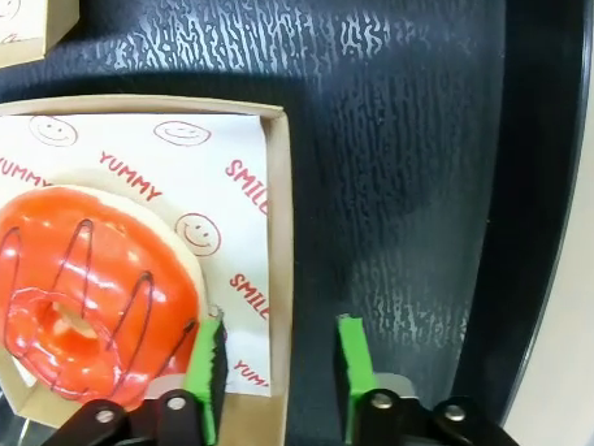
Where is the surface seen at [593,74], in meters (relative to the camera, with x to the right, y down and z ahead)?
(0.107, -0.052, 0.140)

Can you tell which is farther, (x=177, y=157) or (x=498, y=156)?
(x=498, y=156)

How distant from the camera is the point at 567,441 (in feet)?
0.722

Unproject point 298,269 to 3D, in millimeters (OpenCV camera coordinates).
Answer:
(1, 18, 176)

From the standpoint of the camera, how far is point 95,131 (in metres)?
0.125

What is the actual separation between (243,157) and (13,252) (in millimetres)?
78

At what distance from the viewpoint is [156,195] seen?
13.3 cm

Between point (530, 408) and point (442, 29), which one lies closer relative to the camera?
point (442, 29)

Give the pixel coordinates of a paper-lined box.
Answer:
(280, 236)

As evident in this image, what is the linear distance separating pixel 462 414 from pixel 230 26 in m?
0.128

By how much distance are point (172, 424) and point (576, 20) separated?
14.7 cm

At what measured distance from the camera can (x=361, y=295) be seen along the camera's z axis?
0.179m

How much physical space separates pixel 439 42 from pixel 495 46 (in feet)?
0.062

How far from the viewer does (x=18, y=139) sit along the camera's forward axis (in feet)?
0.415

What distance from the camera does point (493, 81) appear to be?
14.1cm

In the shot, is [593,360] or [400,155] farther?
[593,360]

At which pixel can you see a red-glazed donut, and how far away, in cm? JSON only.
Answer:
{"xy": [81, 294], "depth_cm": 12.8}

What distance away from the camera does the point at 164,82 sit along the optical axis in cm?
14.9

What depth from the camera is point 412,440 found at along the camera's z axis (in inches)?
3.77
